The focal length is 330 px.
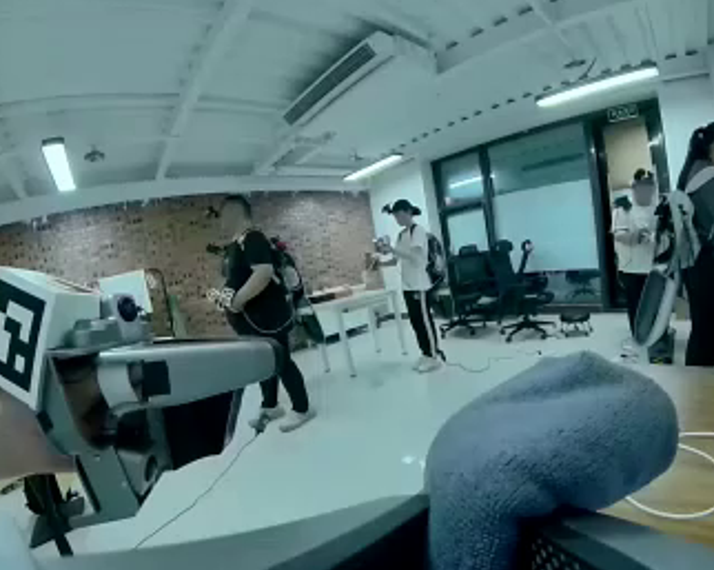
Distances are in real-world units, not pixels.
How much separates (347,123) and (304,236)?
217.7 centimetres

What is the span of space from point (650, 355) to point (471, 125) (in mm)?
3707

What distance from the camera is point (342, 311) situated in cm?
345.0

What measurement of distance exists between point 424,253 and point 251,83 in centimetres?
227.0

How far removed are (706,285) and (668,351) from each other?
42.39 inches

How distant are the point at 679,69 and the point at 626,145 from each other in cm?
108.8

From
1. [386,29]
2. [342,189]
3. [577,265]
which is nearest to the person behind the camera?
[386,29]

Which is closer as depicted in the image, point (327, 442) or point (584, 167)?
point (327, 442)

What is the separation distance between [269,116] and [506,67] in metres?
2.53

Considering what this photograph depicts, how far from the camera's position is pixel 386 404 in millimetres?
2470

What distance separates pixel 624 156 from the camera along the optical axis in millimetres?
3125

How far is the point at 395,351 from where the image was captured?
12.599 feet

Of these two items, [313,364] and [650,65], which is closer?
[650,65]

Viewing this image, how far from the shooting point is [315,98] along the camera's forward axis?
299.2cm

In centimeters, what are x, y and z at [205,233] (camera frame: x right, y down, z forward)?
(-205.9, -70.2, 472.2)

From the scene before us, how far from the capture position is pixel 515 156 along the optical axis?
4.29 m

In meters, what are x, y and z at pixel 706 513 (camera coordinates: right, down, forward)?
(0.318, 0.217, 0.156)

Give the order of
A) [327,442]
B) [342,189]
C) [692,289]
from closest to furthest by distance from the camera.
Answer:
[692,289] → [327,442] → [342,189]

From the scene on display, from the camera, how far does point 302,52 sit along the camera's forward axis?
9.021ft

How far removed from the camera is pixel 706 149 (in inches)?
40.84

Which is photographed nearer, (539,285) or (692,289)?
(692,289)

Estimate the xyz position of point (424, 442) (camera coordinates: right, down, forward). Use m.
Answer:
(0.353, 0.909, 1.786)

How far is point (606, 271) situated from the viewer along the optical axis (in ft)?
11.20
